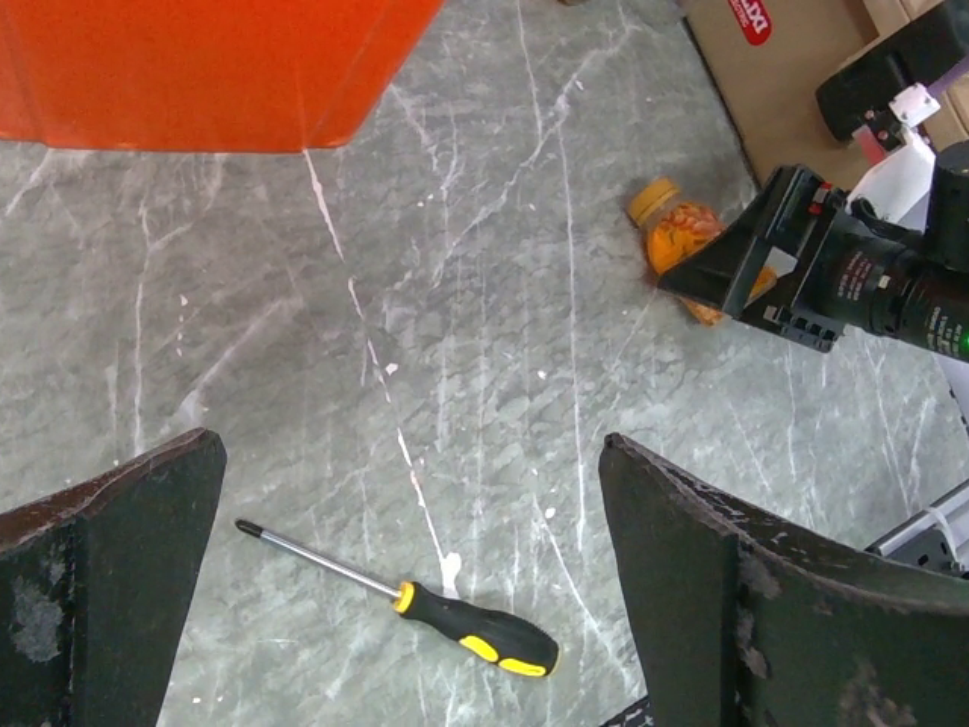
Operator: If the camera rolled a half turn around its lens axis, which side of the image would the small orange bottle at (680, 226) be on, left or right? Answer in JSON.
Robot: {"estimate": "left"}
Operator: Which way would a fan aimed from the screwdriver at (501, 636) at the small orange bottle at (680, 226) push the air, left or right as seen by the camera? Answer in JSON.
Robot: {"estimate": "right"}
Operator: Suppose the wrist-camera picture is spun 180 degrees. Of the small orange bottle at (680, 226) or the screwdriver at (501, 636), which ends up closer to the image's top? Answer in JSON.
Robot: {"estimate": "the screwdriver"}
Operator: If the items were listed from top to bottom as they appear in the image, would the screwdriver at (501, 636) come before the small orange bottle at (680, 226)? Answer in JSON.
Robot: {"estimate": "no"}
